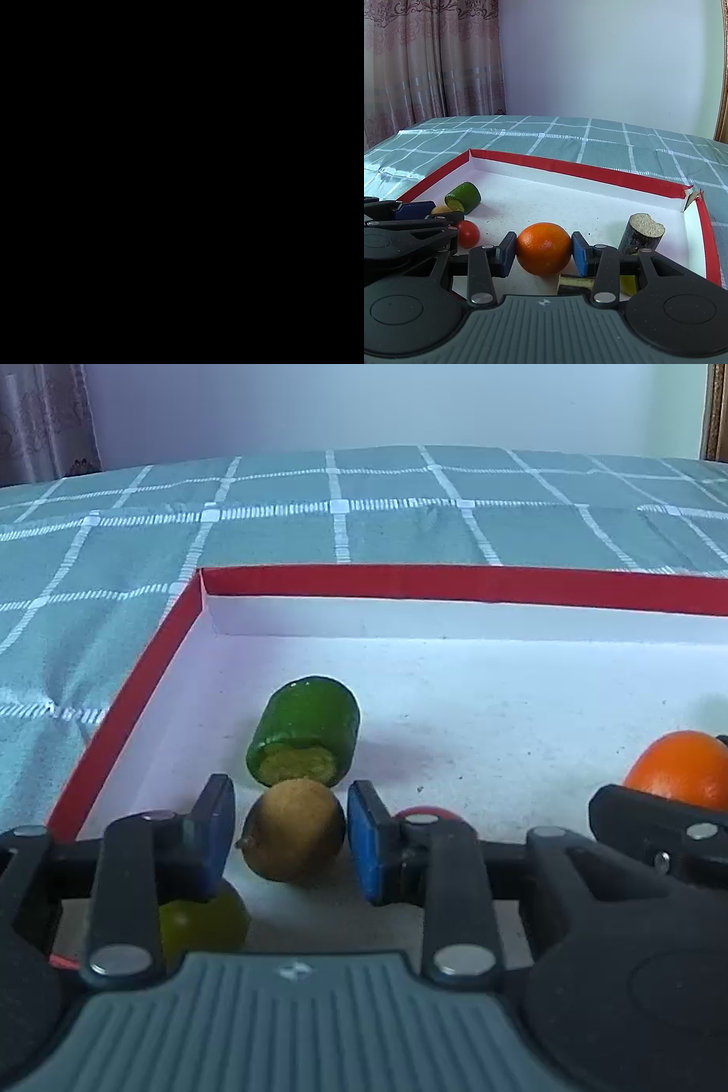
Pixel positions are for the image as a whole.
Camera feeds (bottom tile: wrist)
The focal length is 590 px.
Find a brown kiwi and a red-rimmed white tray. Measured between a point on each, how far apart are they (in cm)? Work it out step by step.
Brown kiwi: pixel (295, 829), depth ≈ 13.8 cm
Red-rimmed white tray: pixel (201, 593), depth ≈ 26.4 cm
Gap across the image ≈ 8.1 cm
Depth gap = 26.4 - 13.8 = 12.6 cm
Distance = √(gap across the image² + depth gap²) = √(8.1² + 12.6²) = 15.0 cm
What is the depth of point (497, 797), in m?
0.18
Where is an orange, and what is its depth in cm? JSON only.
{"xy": [684, 770], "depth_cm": 12.8}
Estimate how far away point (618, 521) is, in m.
0.37
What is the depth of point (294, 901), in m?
0.15
